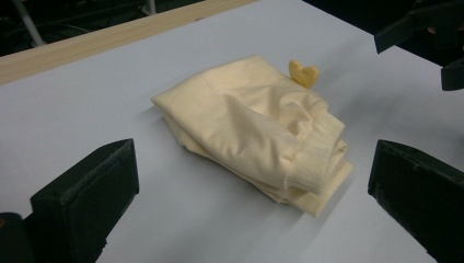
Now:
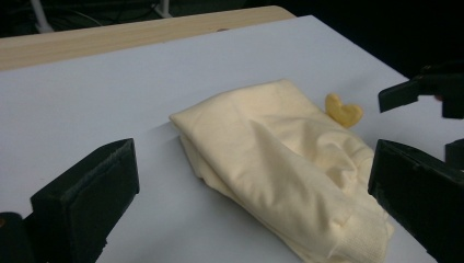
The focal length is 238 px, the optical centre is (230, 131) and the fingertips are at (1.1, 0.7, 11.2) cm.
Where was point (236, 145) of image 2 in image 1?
[209, 114]
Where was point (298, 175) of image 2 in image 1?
[256, 128]
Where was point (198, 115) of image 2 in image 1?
[175, 94]
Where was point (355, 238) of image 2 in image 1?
[301, 168]
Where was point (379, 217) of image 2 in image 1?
[326, 152]
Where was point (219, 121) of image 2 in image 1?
[193, 96]
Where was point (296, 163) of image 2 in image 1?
[256, 120]
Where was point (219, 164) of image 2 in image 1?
[194, 131]
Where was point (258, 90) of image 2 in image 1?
[229, 67]
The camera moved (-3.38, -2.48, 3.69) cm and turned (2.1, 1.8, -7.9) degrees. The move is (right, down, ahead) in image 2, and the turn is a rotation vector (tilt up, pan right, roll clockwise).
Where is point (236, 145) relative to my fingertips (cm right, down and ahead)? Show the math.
Match in image 1: (209, 114)
Lens distortion: small
With the camera's turn undone = (209, 114) rotated by (-2.1, -1.8, 7.9) degrees = (203, 119)
Parallax in x = 203 − 236 = -33 px
Pixels from centre = 203 − 230 = -27 px
Depth = (focal length × move right − pixels from centre × move ahead) / parallax = (238 × (-3.38) − (-27) × 3.69) / (-33) = (-804.44 − (-99.63)) / (-33) = -704.81 / (-33) = 21.4 cm
Right of the camera = (x − centre x) × depth / focal length = (236 − 230) × 21.4 / 238 = 0.5 cm
Down from the camera = (y − centre y) × depth / focal length = (145 − 131) × 21.4 / 238 = 1.3 cm
From the fingertips = (right, down, depth) − fingertips = (0.5, 1.3, 21.4) − (1.1, 0.7, 11.2) = (-0.6, 0.6, 10.2) cm
Between the fingers? no
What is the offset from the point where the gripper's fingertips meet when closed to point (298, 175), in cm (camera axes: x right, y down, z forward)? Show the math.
Match in image 1: (256, 128)
Lens distortion: small
With the camera's turn undone = (256, 128) rotated by (-2.1, -1.8, 7.9) degrees = (248, 140)
Parallax in x = 248 − 298 = -50 px
Pixels from centre = 248 − 230 = 18 px
Depth = (focal length × move right − pixels from centre × move ahead) / parallax = (238 × (-3.38) − 18 × 3.69) / (-50) = (-804.44 − 66.42) / (-50) = -870.86 / (-50) = 17.4 cm
Right of the camera = (x − centre x) × depth / focal length = (298 − 230) × 17.4 / 238 = 5.0 cm
Down from the camera = (y − centre y) × depth / focal length = (175 − 131) × 17.4 / 238 = 3.2 cm
From the fingertips = (right, down, depth) − fingertips = (5.0, 3.2, 17.4) − (1.1, 0.7, 11.2) = (3.9, 2.5, 6.2) cm
Between the fingers? no
